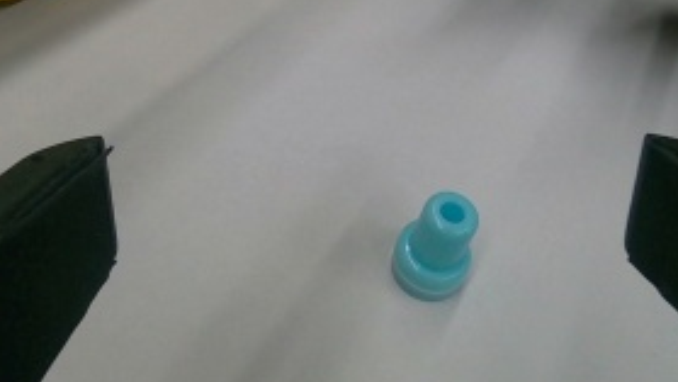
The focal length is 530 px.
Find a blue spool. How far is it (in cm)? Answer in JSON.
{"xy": [433, 249], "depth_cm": 16.9}
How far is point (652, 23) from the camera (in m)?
0.312
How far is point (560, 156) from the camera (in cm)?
23.5
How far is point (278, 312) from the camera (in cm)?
17.6
